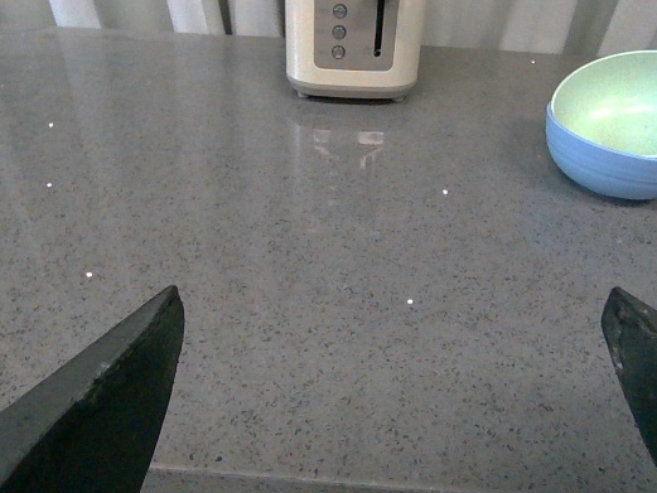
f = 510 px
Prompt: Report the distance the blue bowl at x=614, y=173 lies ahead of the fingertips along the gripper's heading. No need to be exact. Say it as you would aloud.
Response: twenty-six centimetres

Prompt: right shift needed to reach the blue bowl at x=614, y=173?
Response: yes

